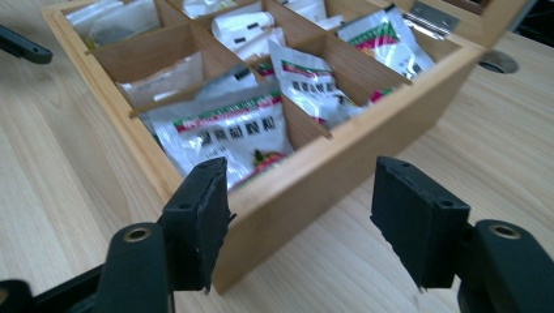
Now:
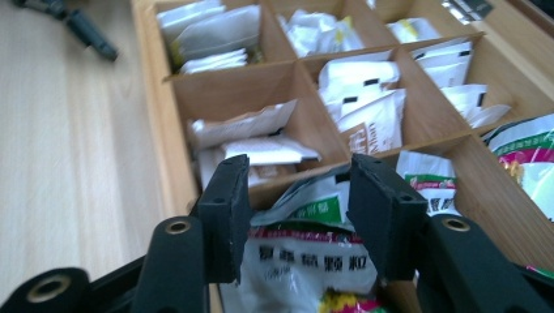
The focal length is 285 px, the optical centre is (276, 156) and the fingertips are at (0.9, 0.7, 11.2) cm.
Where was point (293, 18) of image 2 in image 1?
[184, 3]
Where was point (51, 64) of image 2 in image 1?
out of view
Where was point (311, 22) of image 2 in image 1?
[199, 2]
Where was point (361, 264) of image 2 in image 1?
[271, 124]
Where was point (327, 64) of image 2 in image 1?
[214, 20]
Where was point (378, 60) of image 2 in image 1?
[254, 11]
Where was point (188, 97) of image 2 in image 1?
[111, 67]
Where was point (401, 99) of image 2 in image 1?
[281, 34]
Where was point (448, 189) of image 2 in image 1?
[326, 76]
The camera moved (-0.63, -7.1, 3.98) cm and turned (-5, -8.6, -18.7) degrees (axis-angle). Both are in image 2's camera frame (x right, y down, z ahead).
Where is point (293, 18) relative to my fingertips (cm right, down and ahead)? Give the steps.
Same point in image 1: (184, 3)
Lens distortion: small
Corrected for the turn = (184, 3) rotated by (5, 8.6, 18.7) degrees = (284, -42)
Parallax in y = -42 - 18 = -60 px
Pixels from centre = -42 - 156 = -198 px
Depth = (focal length * move down - pixels from centre * move ahead) / parallax = (285 * (-7.1) - (-198) * 3.98) / (-60) = (-2023.5 - (-788.04)) / (-60) = -1235.46 / (-60) = 20.6 cm
Right of the camera = (x - centre x) * depth / focal length = (293 - 276) * 20.6 / 285 = 1.2 cm
Down from the camera = (y - centre y) * depth / focal length = (18 - 156) * 20.6 / 285 = -10.0 cm
From the fingertips = (right, down, depth) - fingertips = (1.2, -10.0, 20.6) - (0.9, 0.7, 11.2) = (0.3, -10.7, 9.4) cm
If I closed now, would that point be between the fingertips? no
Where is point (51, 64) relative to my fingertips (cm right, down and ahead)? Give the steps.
Same point in image 1: out of view, so can't triangulate
Depth ≈ 23.5 cm
Right of the camera ≈ -18.7 cm
Down from the camera ≈ -7.7 cm
From the fingertips = (right, down, depth) - fingertips = (-18.7, -7.7, 23.5) - (0.9, 0.7, 11.2) = (-19.6, -8.4, 12.3) cm
If I closed now, would that point be between the fingertips? no
